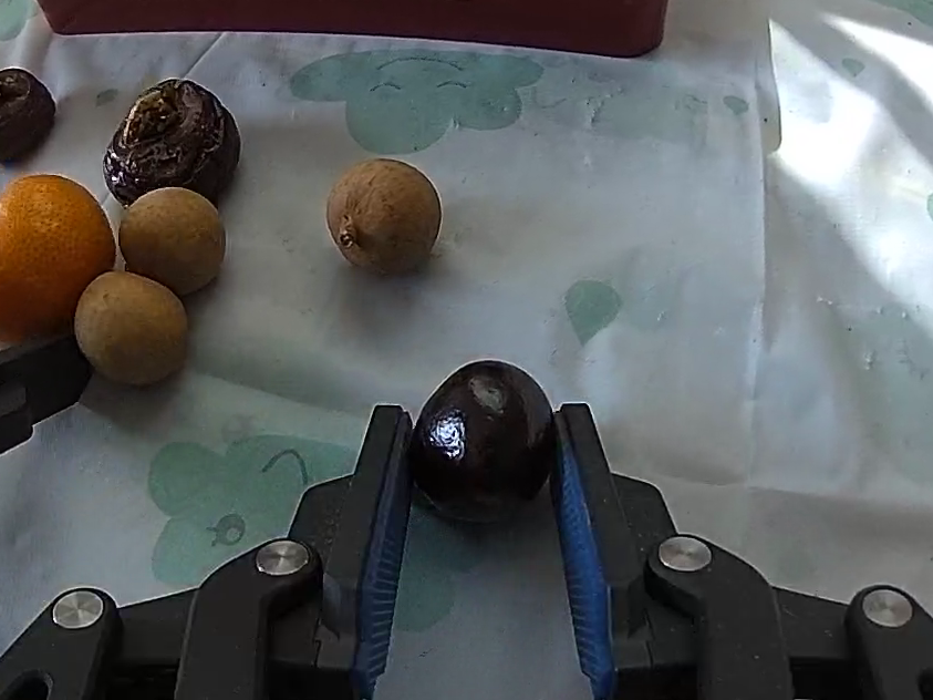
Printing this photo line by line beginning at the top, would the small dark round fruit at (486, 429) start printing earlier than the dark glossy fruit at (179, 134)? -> no
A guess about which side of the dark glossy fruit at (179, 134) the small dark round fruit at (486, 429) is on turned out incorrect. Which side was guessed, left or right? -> left
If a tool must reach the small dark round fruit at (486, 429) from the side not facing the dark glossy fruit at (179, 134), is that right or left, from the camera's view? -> right
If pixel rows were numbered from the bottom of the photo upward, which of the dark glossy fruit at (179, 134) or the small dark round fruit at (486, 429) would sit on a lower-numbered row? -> the small dark round fruit
